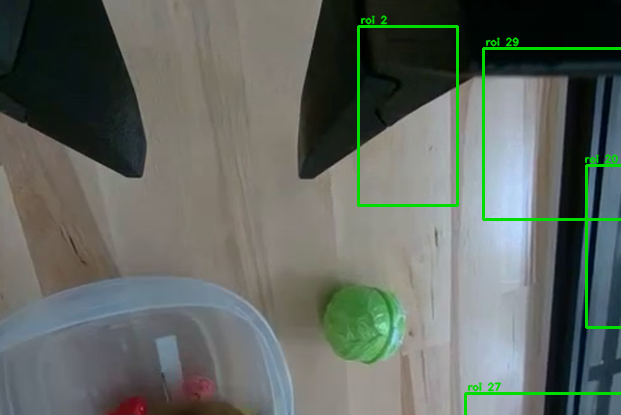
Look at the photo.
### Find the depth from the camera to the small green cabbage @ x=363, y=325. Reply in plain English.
I'd say 25.0 cm.

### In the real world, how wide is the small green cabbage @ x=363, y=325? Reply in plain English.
About 5.2 cm across.

